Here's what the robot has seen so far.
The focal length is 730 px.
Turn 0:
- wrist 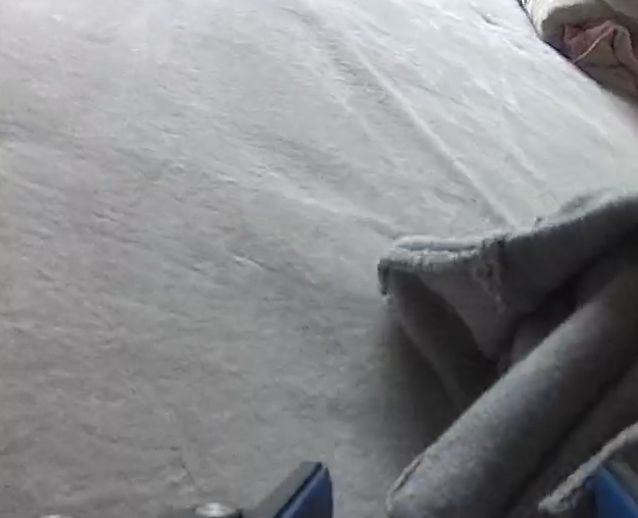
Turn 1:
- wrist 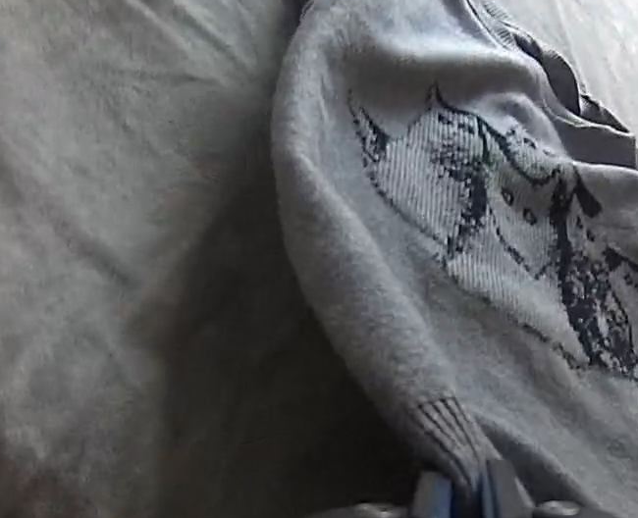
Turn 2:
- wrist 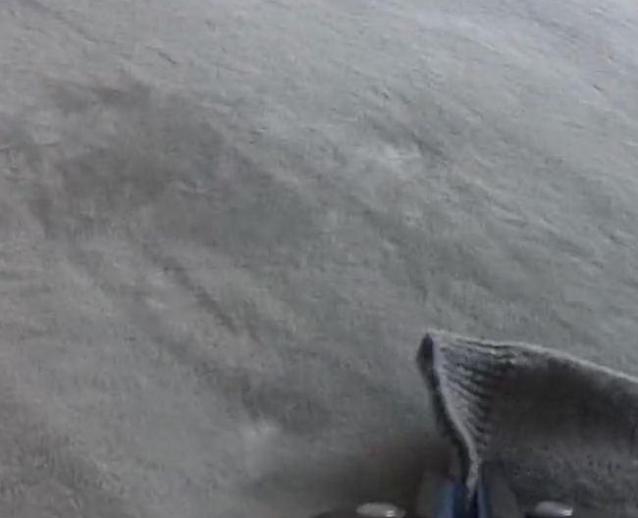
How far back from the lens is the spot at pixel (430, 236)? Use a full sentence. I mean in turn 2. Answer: In camera coordinates, the spot at pixel (430, 236) has a depth of 8.6 inches.
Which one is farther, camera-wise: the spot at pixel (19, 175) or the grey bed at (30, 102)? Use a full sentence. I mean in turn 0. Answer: Of the spot at pixel (19, 175) and the grey bed at (30, 102), the one with the larger depth is the grey bed at (30, 102).
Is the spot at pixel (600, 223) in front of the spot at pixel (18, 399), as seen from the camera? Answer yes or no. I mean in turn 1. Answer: No
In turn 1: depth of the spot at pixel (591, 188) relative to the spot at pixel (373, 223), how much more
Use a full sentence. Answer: Compared with the spot at pixel (373, 223), the spot at pixel (591, 188) is farther from the lens by 5.6 inches.
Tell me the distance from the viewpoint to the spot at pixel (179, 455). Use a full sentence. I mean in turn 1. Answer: Measured from the camera, the spot at pixel (179, 455) is 8.7 inches away.
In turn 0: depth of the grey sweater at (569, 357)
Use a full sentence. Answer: The distance between the camera and the grey sweater at (569, 357) comes out to 6.8 inches.
